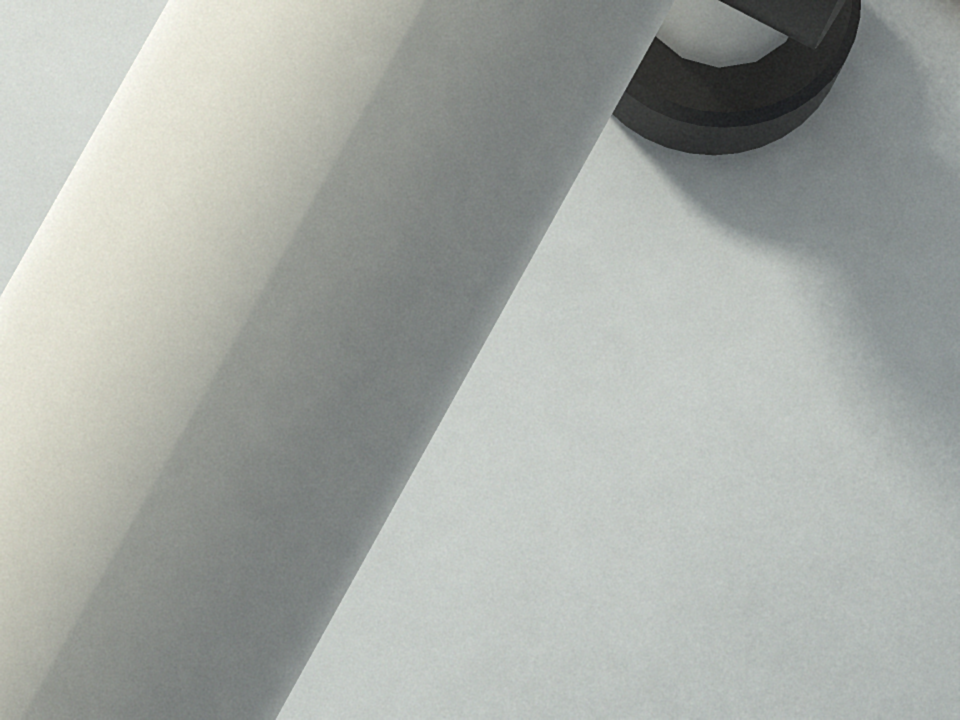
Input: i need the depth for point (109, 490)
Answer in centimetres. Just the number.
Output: 18.3
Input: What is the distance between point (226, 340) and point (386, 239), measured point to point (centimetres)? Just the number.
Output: 2.2
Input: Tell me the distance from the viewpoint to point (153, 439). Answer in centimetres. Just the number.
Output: 18.3
